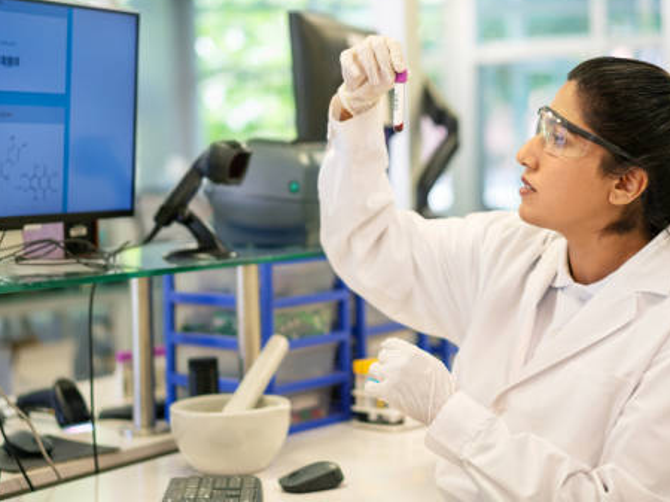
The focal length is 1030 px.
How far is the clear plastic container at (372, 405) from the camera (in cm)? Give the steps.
Edges: (355, 359), (389, 426)
Actual span ≈ 15.0 cm
Span in the image = √((389 − 355)² + (426 − 359)²) = 75 px
Depth = focal length × actual span ÷ span in the image = 1030 × 15.0 ÷ 75 = 206.0 cm
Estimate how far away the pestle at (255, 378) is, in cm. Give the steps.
Edges: (285, 336), (235, 413)
Actual span ≈ 16.1 cm
Span in the image = √((285 − 235)² + (413 − 336)²) = 92 px
Depth = focal length × actual span ÷ span in the image = 1030 × 16.1 ÷ 92 = 180.2 cm
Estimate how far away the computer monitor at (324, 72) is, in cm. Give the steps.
Edges: (322, 14), (322, 142)
Actual span ≈ 27.9 cm
Span in the image = 142 − 14 = 128 px
Depth = focal length × actual span ÷ span in the image = 1030 × 27.9 ÷ 128 = 224.5 cm
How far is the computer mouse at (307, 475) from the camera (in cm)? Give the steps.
Edges: (279, 484), (342, 472)
Actual span ≈ 10.4 cm
Span in the image = √((342 − 279)² + (484 − 472)²) = 64 px
Depth = focal length × actual span ÷ span in the image = 1030 × 10.4 ÷ 64 = 167.4 cm
